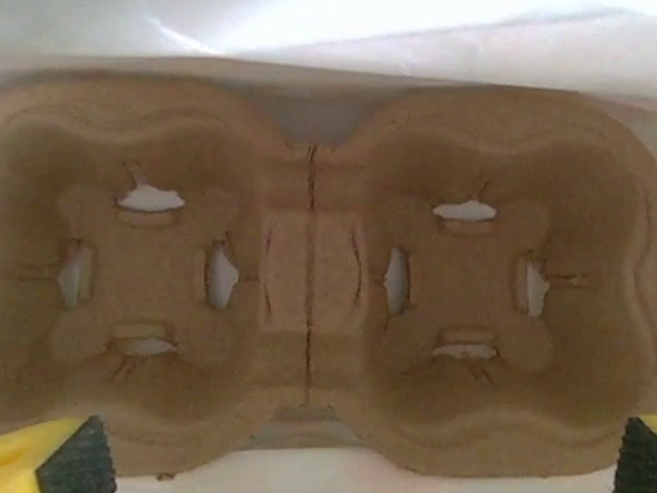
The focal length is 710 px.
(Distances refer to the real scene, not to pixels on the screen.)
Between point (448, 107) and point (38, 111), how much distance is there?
4.59 inches

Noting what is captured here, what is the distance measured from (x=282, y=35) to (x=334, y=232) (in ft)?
0.24

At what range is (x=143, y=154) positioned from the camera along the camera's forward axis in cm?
21.1

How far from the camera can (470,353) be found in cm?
23.7

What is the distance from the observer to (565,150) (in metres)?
0.21

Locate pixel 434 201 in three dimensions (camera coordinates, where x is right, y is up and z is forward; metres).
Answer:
(0.035, 0.015, 0.236)

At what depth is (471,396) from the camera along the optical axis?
211 mm

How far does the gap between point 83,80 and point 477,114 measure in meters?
0.11

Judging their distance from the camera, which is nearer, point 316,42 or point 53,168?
point 53,168

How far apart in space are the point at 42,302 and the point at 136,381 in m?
0.04

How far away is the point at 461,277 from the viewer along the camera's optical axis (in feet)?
0.78

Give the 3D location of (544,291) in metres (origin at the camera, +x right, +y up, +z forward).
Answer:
(0.073, -0.015, 0.239)

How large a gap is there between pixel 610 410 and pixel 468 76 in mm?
115

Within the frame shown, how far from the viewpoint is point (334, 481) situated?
252 mm

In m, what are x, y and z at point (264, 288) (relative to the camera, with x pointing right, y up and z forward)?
(-0.018, -0.011, 0.203)

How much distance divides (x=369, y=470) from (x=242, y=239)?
0.10m

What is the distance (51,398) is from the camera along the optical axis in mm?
204

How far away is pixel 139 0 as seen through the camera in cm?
23.1

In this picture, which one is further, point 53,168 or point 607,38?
point 607,38

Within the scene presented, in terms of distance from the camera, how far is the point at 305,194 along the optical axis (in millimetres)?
206
